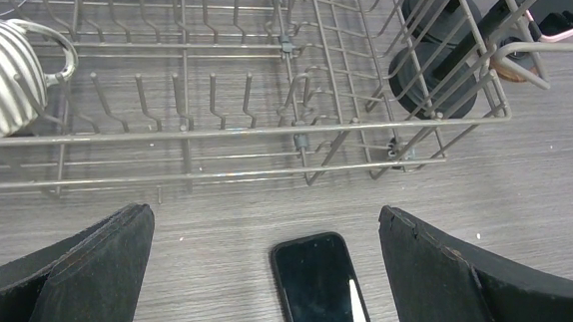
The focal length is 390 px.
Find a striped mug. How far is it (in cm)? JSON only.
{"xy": [1, 83], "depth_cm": 27.0}
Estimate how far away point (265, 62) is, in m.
0.455
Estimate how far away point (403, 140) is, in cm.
44.6
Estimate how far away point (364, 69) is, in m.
0.479
